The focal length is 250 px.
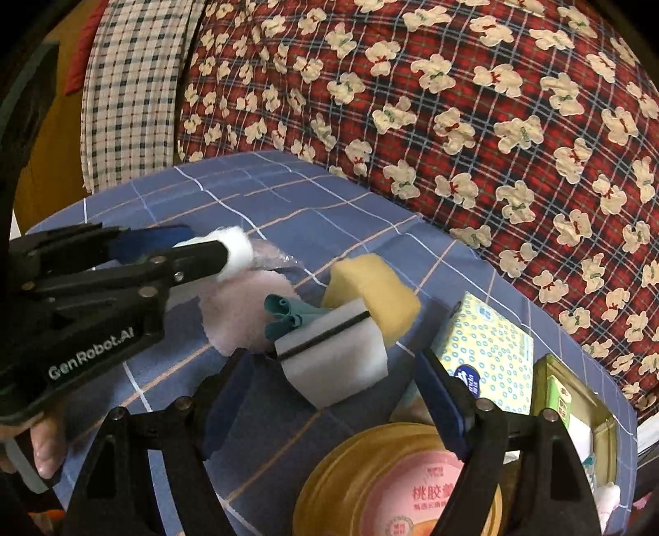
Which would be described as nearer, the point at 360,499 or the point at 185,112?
the point at 360,499

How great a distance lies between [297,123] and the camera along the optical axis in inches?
18.94

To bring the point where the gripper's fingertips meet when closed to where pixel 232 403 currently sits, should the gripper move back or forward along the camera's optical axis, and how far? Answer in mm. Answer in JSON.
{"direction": "back", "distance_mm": 45}

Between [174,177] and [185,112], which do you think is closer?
[174,177]

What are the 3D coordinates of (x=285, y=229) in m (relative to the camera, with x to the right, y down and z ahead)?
(-0.055, -0.064, 0.288)

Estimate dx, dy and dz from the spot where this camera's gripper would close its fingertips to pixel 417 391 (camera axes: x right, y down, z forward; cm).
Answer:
(5.0, 2.8, 0.7)

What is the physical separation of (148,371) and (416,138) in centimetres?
44.7

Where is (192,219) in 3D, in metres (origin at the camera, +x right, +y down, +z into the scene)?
(-0.167, -0.077, 0.261)

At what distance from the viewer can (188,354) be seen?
0.154 meters

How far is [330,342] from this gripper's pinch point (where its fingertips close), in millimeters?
9

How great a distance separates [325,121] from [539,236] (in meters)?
0.440

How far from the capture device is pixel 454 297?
0.288 m

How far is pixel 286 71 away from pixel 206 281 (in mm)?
526

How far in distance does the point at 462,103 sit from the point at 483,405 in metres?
0.392

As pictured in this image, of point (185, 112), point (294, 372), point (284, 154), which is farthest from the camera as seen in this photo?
point (185, 112)

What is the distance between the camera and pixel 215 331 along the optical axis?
15.6 centimetres

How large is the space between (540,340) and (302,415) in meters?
0.349

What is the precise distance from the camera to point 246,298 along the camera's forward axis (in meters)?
0.166

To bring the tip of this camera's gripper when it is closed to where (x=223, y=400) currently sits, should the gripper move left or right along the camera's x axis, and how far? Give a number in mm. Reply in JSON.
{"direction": "left", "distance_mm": 40}

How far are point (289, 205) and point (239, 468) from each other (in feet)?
1.018

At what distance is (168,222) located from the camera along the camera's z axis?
0.248 meters

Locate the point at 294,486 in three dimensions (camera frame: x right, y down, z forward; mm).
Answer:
(-22, 119, 112)

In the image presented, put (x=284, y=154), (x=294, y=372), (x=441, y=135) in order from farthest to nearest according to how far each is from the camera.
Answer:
(x=284, y=154)
(x=441, y=135)
(x=294, y=372)

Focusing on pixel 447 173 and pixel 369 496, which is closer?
pixel 369 496

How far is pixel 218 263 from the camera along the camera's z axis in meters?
0.126

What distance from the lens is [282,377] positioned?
6.47 inches

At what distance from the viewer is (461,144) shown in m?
0.306
